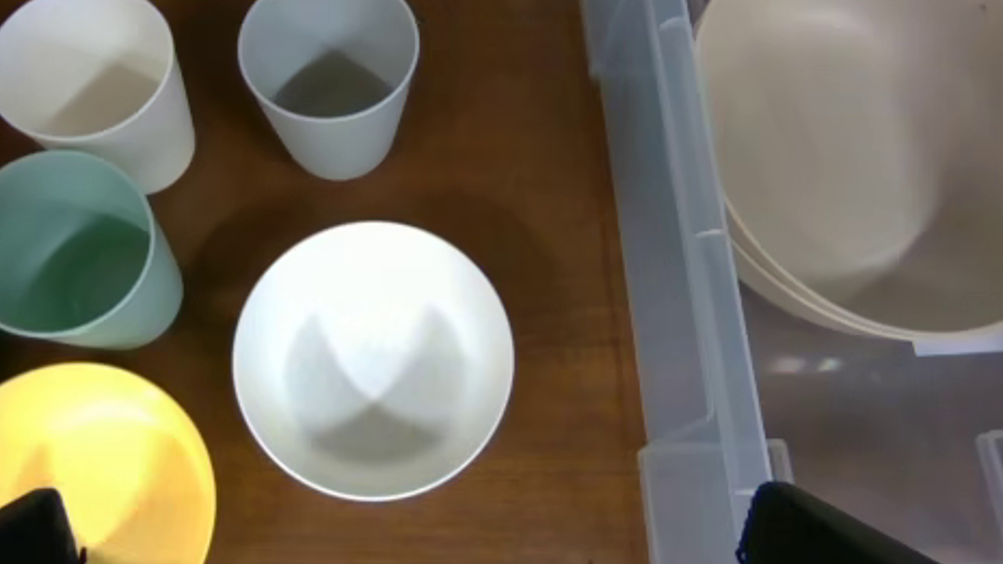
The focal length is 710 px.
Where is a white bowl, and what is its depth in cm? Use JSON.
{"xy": [375, 357], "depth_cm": 34.5}
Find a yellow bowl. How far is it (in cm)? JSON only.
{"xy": [76, 428], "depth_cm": 32.5}
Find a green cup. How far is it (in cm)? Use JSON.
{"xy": [65, 264], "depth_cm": 33.9}
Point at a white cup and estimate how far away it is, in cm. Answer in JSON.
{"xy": [81, 70], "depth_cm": 33.9}
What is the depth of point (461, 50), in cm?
40.0
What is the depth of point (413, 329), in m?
0.350
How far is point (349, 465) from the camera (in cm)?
32.4
